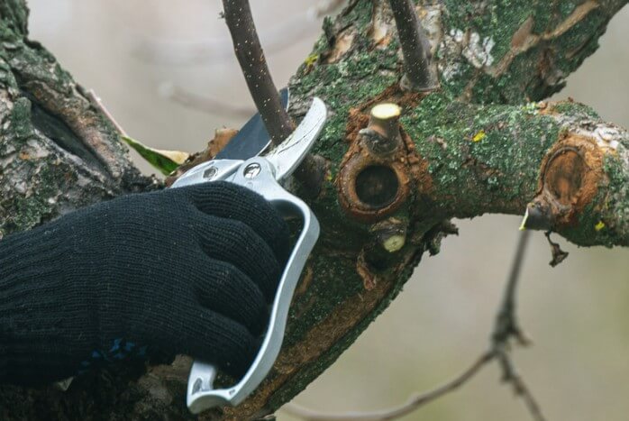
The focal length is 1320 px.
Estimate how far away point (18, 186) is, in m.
0.752
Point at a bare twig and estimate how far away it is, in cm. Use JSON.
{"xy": [508, 301], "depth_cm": 116.3}
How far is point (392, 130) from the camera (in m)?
0.681
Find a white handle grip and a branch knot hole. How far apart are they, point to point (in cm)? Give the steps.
White handle grip: pixel (282, 299), depth: about 62.7 cm
Branch knot hole: pixel (375, 168), depth: about 70.1 cm
Offset in the image plane: about 8.1 cm
Depth offset = 70.1 - 62.7 = 7.4 cm
Total distance = sqrt(offset in the image plane^2 + depth offset^2) = sqrt(8.1^2 + 7.4^2) = 11.0 cm
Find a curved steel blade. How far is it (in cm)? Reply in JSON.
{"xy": [298, 141], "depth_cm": 67.9}
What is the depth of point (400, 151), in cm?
69.6
